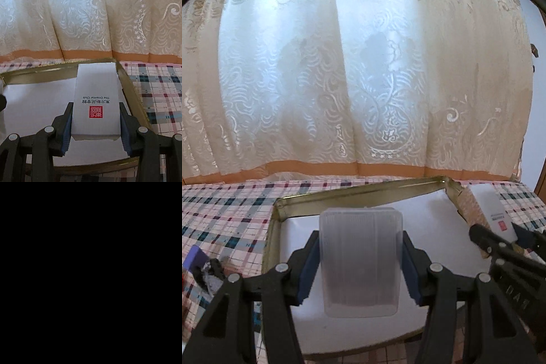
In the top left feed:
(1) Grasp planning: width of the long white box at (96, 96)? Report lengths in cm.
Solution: Around 4.0 cm.
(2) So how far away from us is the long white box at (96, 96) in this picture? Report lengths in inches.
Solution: Around 4.3 in.
